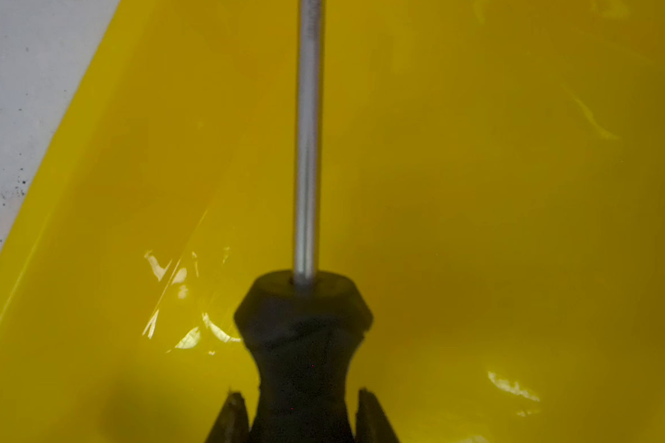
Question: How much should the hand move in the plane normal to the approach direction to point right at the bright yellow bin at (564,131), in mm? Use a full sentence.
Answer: The sideways and vertical offset from the gripper's axis to the bright yellow bin at (564,131) is 83 mm to the right and 50 mm up.

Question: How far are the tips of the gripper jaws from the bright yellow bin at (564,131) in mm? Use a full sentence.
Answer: Right now, the bright yellow bin at (564,131) is 109 mm from the gripper tips.

